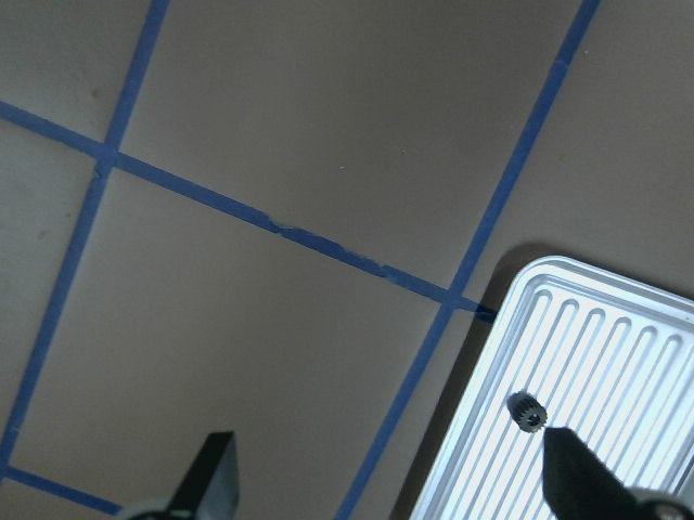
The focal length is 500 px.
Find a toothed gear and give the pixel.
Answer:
(529,412)

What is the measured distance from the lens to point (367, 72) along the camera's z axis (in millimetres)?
309

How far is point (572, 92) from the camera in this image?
1.034 ft

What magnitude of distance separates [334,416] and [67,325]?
0.19 meters

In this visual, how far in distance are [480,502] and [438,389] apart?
97 millimetres

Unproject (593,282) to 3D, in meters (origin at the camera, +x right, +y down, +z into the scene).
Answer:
(0.164, 0.015, 0.338)

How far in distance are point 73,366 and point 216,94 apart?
0.679ft

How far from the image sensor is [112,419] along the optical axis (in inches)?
13.85

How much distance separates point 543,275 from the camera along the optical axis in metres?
0.34

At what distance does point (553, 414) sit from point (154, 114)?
0.34 metres

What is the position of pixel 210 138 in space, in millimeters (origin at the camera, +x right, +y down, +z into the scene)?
(-86, -76, 315)

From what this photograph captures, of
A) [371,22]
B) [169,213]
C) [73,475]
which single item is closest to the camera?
[371,22]

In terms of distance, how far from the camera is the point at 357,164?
0.32m

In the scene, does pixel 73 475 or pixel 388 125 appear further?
pixel 73 475

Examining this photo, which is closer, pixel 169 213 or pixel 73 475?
pixel 169 213

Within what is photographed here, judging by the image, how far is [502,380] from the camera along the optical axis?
1.158 ft

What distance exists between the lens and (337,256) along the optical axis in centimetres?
33.2

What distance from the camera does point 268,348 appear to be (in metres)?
0.34
